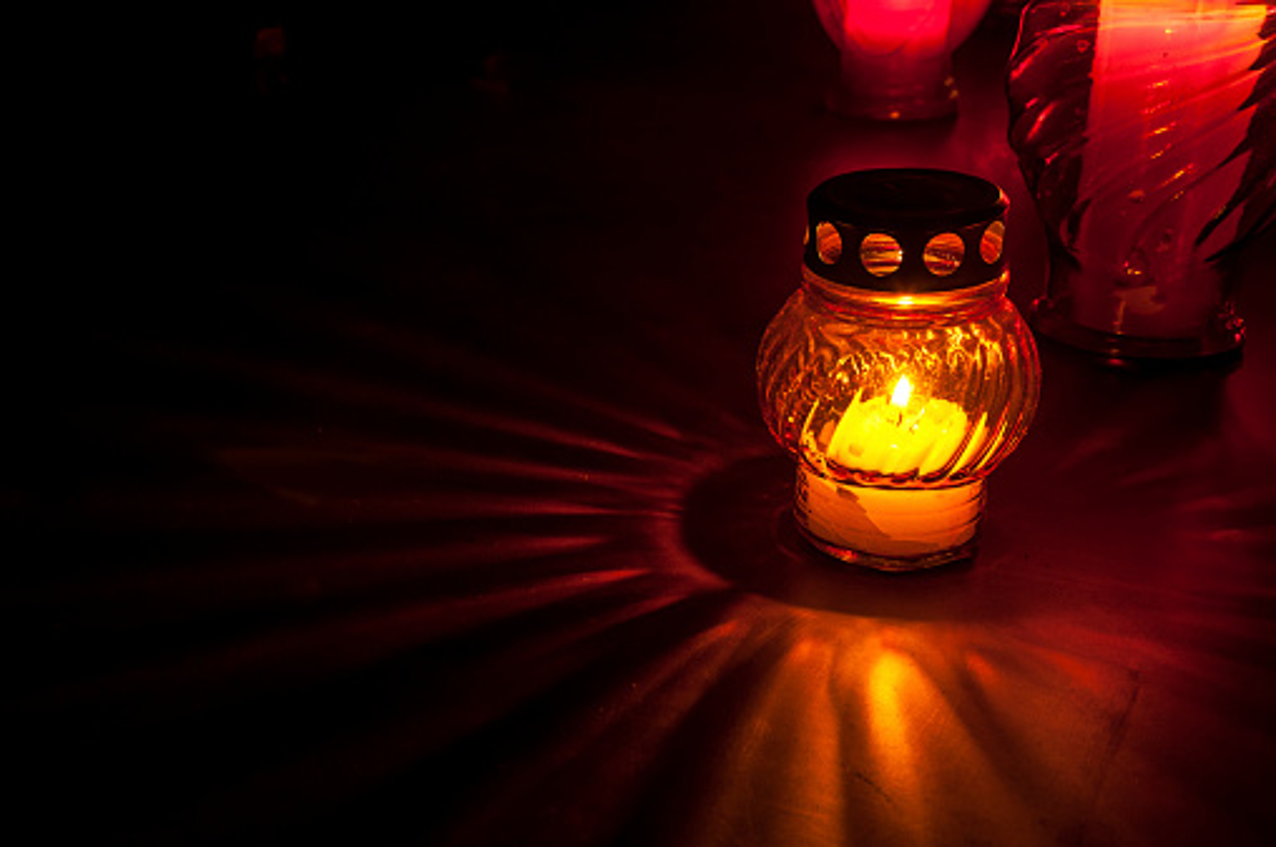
Question: I'm wondering how far the candle lantern seen at (x=900, y=365) is from the white wax candle seen at (x=897, y=433). I need it in cm.
Answer: 2 cm or so.

Question: The candle lantern seen at (x=900, y=365), length end to end (cm)?
Answer: Estimated 12 cm.

Question: Width across the candle lantern seen at (x=900, y=365), please. I need it in cm.
Answer: 8 cm

